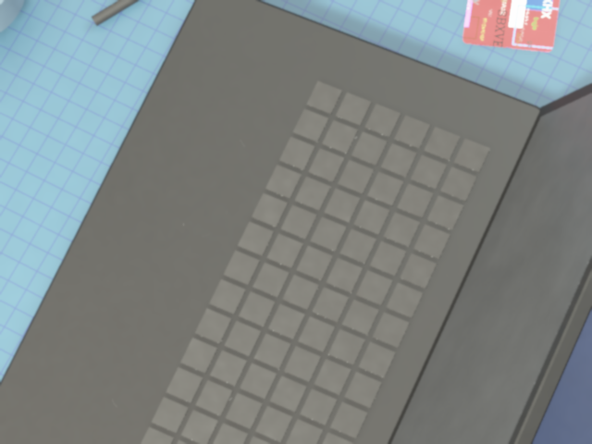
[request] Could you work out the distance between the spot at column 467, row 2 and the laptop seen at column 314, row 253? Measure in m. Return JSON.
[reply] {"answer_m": 0.18}
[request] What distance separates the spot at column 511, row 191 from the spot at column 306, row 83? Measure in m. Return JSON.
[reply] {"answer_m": 0.14}
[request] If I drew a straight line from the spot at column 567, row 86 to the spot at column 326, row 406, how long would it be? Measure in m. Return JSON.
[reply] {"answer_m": 0.24}
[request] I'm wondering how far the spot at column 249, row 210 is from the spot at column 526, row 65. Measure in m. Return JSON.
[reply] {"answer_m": 0.19}
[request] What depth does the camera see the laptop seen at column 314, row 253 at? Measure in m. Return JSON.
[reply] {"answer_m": 1.24}
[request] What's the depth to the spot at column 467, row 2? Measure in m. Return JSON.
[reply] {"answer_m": 1.29}
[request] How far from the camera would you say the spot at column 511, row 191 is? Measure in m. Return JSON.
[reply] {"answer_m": 1.22}
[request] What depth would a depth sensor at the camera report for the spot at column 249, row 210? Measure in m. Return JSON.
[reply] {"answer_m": 1.25}
